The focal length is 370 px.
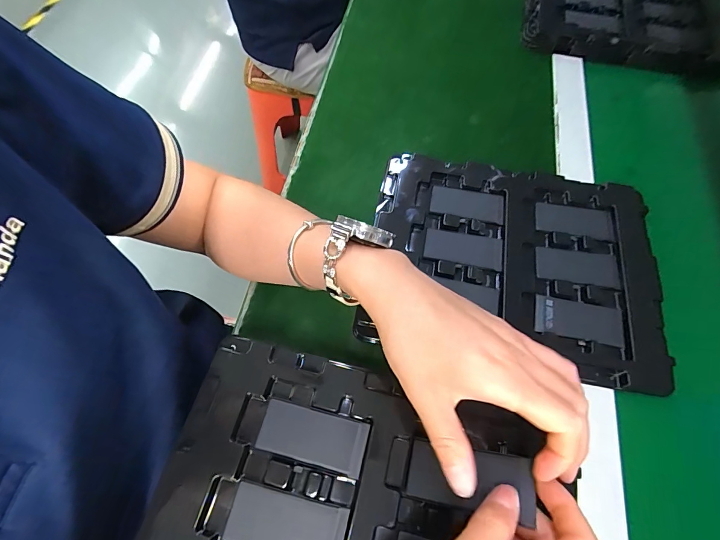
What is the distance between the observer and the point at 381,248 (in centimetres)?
26.5

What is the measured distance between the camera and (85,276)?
0.650 ft

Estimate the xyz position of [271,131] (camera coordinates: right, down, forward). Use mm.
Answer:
(-244, -381, 1007)

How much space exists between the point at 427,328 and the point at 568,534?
0.126 metres

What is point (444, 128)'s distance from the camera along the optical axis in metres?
0.450

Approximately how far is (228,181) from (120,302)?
0.503ft

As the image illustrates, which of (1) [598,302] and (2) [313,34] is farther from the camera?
(2) [313,34]

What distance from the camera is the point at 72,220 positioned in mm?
196

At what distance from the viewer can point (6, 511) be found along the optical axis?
6.59 inches

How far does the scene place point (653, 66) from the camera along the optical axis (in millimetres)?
490

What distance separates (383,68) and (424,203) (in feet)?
0.714

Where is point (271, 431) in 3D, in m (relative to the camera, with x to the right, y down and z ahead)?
(-0.064, 0.117, 0.267)

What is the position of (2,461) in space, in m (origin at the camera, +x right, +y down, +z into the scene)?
(-0.161, 0.087, 0.166)

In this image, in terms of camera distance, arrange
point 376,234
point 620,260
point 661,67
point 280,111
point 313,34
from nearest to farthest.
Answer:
point 376,234 < point 620,260 < point 661,67 < point 313,34 < point 280,111

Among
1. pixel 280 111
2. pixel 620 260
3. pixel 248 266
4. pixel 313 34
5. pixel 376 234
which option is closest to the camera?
pixel 376 234

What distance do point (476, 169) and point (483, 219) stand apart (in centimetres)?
6.1

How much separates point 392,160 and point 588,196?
0.214 metres

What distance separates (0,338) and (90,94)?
162 millimetres

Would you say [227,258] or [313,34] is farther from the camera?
[313,34]

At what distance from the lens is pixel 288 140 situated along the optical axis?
1.443 meters

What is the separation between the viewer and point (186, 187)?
12.55 inches

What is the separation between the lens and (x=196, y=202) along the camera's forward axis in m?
0.321

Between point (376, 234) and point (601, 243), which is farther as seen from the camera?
point (601, 243)
